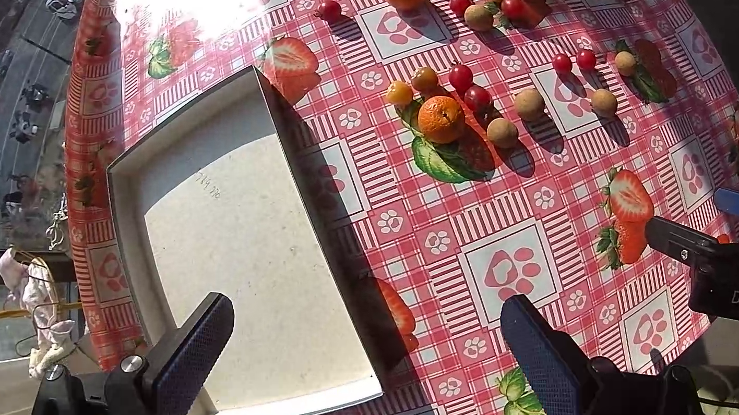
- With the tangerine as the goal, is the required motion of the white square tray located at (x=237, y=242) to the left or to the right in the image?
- Right
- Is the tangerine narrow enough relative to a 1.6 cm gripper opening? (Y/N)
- N
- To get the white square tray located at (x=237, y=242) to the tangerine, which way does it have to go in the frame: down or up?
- Up
